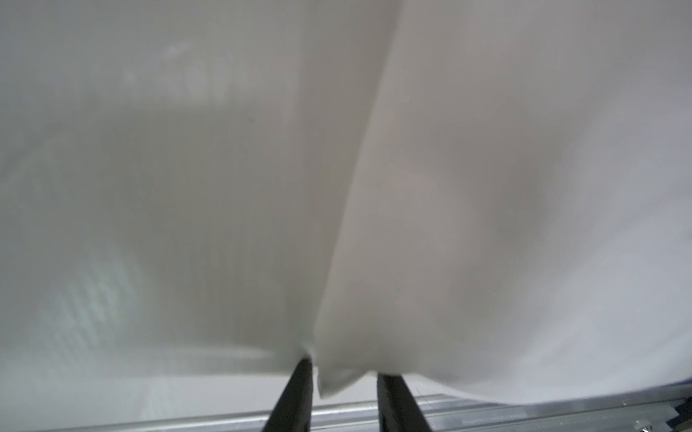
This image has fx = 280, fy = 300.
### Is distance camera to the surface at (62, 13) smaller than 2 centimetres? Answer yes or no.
No

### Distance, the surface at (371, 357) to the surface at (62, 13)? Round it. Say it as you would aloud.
Ten centimetres

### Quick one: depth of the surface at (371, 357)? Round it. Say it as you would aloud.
Nine centimetres

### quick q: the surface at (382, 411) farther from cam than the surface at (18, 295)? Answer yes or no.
Yes

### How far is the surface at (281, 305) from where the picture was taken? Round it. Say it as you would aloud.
Seven centimetres

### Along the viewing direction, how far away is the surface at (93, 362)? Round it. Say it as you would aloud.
Seven centimetres

